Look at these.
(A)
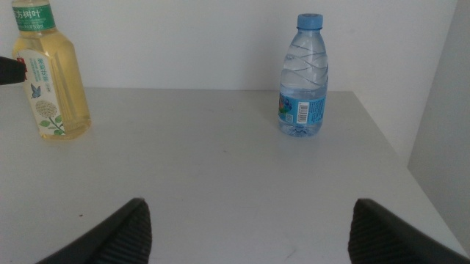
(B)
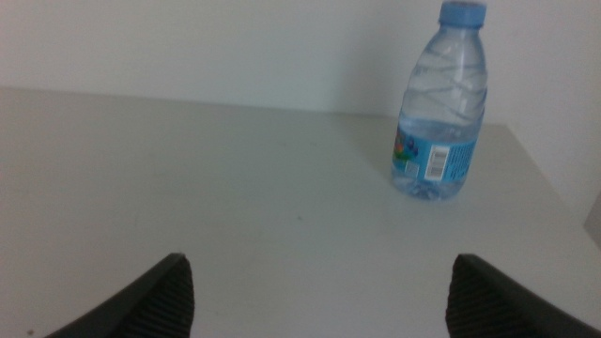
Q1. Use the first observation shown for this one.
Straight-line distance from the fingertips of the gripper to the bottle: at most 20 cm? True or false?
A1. false

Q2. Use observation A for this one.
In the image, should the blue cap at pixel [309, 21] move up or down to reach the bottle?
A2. down

